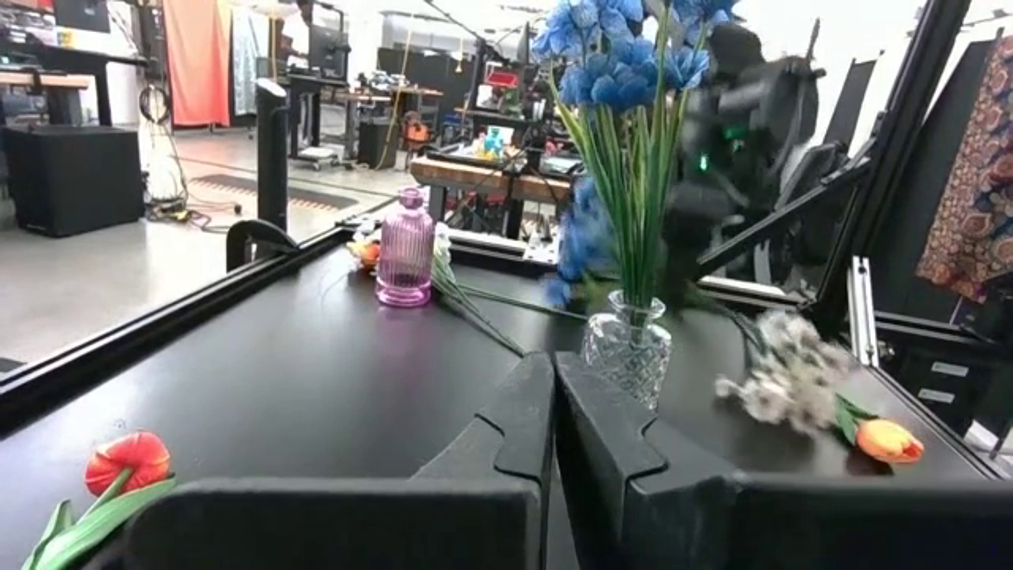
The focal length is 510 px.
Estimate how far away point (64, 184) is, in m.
2.894
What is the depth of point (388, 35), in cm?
508.6
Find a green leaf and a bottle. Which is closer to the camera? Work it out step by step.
Green leaf: pixel (79, 539), depth: about 23.7 cm
Bottle: pixel (409, 228), depth: about 57.7 cm
Comparison: 23.7 < 57.7
Closer to the camera: green leaf
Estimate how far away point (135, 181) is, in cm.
333.4
